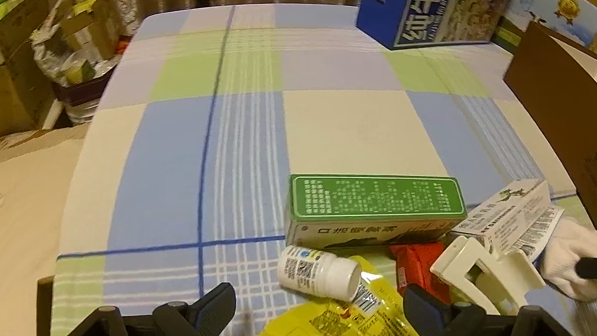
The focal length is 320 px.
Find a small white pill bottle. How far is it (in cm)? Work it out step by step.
Position in the image: (319, 274)
Endpoints: (278, 264), (359, 282)
Apparent span = √((359 − 278)² + (282 − 264)²) = 83 px
True span ≈ 5.0 cm
Depth = focal length × true span ÷ apparent span = 320 × 5.0 ÷ 83 = 19.3 cm
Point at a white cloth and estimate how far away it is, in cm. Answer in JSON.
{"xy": [572, 242], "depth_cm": 20.9}
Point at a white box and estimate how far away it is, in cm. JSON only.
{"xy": [504, 218], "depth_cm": 21.4}
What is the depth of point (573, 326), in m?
0.204
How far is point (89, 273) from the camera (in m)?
0.185
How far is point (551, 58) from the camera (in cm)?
31.3
